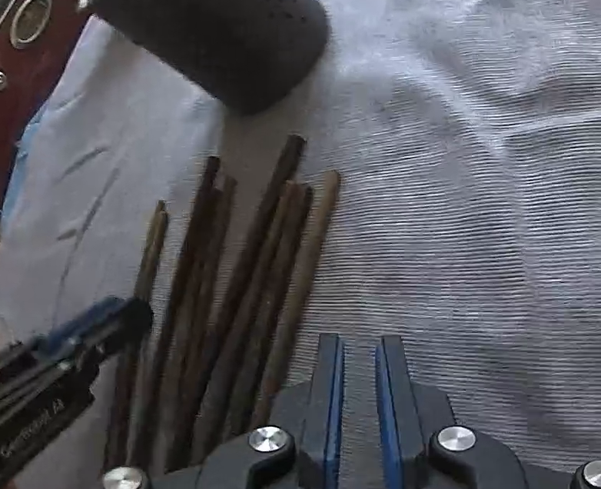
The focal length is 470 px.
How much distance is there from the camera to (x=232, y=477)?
0.073 metres

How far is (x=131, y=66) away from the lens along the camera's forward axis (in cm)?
38.7

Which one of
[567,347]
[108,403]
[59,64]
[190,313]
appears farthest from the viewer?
[59,64]

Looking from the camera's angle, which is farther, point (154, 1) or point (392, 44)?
point (392, 44)

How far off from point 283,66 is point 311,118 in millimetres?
30

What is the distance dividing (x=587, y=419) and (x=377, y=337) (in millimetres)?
72

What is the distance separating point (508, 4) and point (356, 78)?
73mm

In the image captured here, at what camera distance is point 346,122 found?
19.0cm

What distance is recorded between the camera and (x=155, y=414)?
211 mm

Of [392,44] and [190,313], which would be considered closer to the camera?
[392,44]

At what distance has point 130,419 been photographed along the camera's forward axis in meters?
0.226

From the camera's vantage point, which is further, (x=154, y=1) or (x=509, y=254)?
(x=154, y=1)

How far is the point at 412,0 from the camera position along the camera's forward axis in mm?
190

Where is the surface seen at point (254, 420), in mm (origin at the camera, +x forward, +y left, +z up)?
(172, 18, -67)

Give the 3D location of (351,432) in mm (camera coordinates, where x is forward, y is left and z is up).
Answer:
(145, -16, -61)

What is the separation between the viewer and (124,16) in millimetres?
171

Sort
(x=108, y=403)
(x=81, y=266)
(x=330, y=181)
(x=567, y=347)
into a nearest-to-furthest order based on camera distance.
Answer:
(x=567, y=347)
(x=330, y=181)
(x=108, y=403)
(x=81, y=266)

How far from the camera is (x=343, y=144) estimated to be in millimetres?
187

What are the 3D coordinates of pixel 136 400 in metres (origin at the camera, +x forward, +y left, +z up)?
(0.226, 0.086, -0.081)

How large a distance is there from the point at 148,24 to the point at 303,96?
0.260ft

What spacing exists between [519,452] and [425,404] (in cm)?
4.4

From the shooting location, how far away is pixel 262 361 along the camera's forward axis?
178 millimetres
